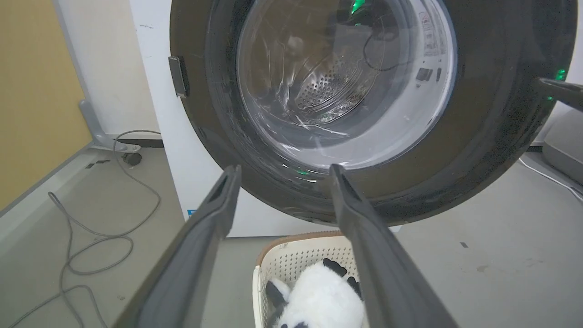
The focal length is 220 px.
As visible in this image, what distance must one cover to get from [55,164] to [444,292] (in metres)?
1.260

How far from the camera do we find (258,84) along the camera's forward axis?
0.419 meters

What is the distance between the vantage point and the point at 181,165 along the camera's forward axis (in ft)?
1.547

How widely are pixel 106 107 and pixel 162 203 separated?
0.527 metres

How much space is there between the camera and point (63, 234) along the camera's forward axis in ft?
2.054

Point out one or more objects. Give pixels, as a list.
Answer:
- door (491, 137)

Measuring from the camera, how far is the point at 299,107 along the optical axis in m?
0.466

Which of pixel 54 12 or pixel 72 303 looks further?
pixel 54 12

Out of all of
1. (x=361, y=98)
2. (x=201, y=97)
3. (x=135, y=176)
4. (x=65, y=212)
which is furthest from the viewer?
(x=135, y=176)

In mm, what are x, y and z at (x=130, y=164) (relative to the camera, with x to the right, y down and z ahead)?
(-652, 22, 906)

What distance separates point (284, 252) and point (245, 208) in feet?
0.469

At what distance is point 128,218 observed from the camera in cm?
69.2

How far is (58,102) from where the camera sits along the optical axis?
2.425ft

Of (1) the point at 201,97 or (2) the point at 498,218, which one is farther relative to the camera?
(2) the point at 498,218

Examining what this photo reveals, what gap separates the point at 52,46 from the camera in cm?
69.7

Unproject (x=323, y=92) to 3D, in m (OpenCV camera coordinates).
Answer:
(0.069, -0.135, 0.454)

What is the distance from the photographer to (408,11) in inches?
13.87

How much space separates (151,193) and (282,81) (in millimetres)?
651
